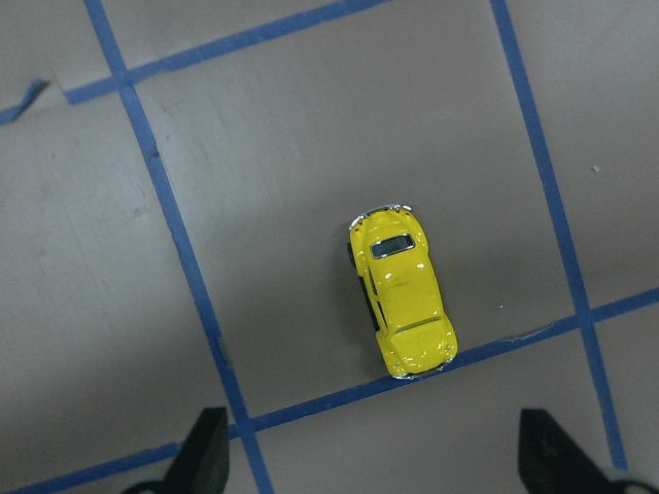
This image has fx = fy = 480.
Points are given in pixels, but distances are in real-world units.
### How far is the spot at pixel <217, 275> from the spot at pixel <44, 166>?
approx. 11.8 centimeters

### i need the depth for the spot at pixel <44, 166>
approx. 27.8 centimeters

### How far does the camera sit from the spot at pixel <604, 71>?
approx. 29.0 centimeters

